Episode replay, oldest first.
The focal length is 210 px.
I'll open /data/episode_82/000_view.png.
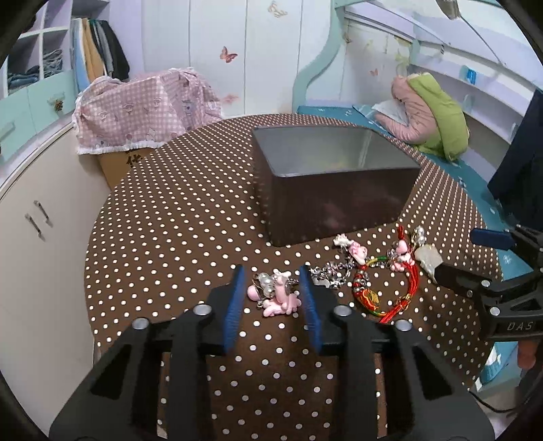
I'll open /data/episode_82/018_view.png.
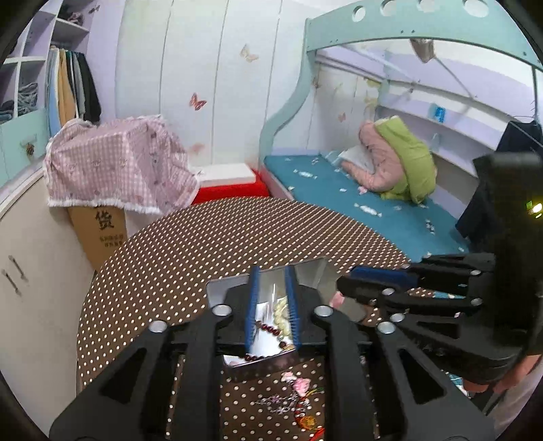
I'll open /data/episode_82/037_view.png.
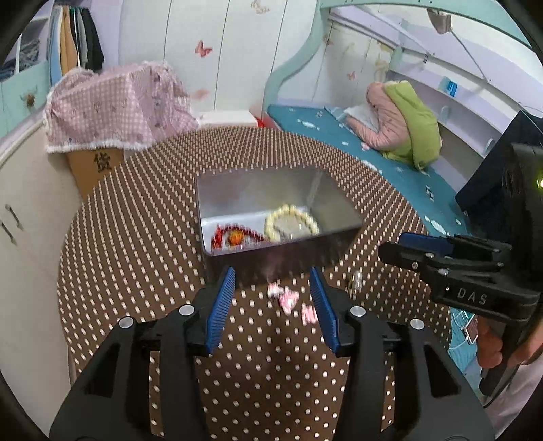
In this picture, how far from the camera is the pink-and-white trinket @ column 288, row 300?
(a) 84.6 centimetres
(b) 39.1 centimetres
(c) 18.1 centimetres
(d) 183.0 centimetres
c
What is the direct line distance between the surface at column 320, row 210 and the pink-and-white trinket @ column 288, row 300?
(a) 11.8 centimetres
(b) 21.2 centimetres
a
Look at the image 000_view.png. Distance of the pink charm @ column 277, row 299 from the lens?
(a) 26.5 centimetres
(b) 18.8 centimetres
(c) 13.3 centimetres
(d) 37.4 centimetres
c
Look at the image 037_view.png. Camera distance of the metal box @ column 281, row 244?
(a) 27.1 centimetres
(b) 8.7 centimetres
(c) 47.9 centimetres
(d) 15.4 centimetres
d
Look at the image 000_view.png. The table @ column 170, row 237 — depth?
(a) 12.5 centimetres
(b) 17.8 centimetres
b
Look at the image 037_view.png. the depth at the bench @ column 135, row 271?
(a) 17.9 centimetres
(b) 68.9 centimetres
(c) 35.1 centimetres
a
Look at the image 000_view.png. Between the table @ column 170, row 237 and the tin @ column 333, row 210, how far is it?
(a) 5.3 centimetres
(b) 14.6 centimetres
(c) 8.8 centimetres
b
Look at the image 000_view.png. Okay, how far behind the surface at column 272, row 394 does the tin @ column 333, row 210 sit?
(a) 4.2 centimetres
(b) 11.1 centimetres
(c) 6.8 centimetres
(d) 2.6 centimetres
c
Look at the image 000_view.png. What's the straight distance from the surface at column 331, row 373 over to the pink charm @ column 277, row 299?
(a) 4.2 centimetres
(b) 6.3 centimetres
b
